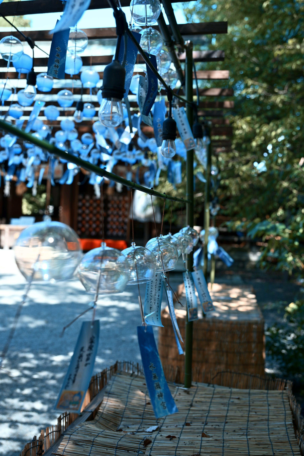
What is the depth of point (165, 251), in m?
1.24
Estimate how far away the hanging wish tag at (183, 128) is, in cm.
176.6
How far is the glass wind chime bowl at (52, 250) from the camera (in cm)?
77.1
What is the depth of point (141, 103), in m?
1.44
